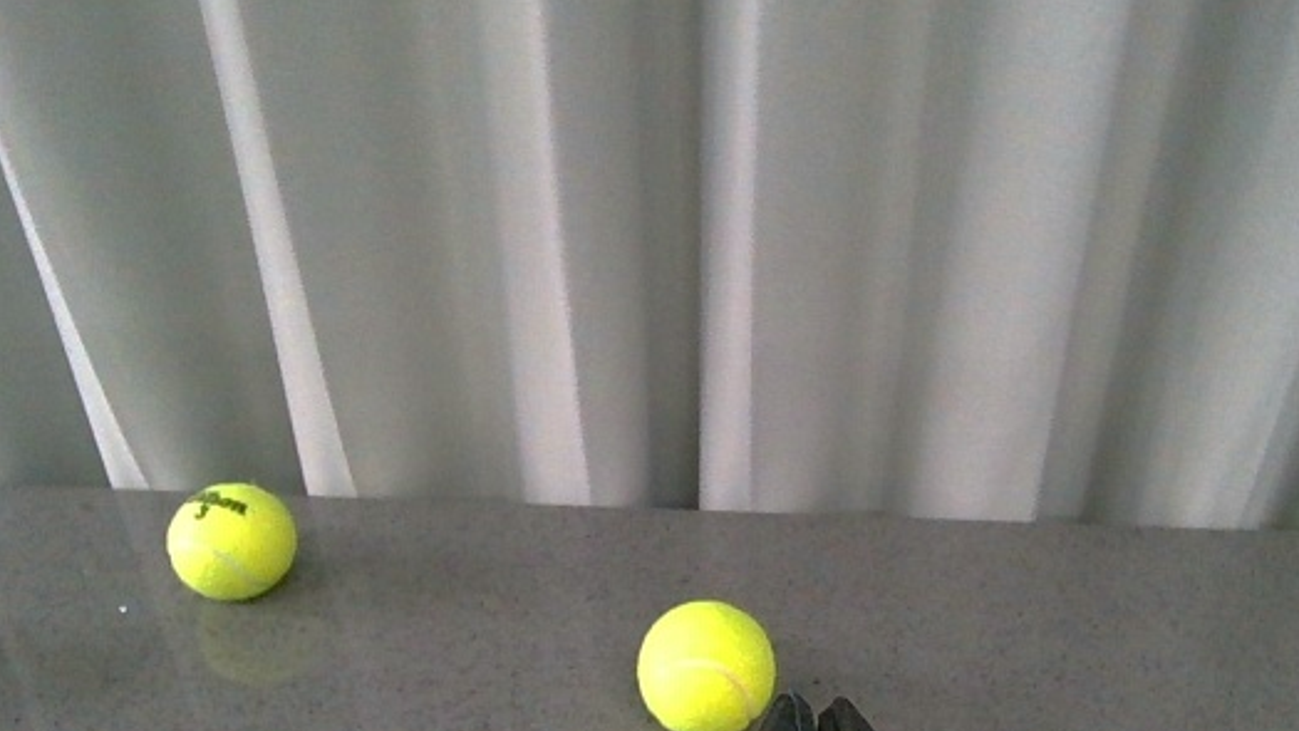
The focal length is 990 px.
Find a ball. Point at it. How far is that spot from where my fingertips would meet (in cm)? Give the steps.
Where the fingertips would meet: at (787, 724), depth ≈ 10.0 cm
Ball: at (705, 662), depth ≈ 46.8 cm
Forward = object depth - fingertip depth = 46.8 - 10.0 = 36.8 cm
Right of the fingertips ≈ -1.0 cm
Down from the fingertips ≈ 5.3 cm
Distance = √(forward² + right² + down²) = √(36.8² + (-1.0)² + 5.3²) = 37.2 cm
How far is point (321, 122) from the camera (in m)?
0.580
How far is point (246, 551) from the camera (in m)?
0.576
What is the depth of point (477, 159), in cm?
60.7
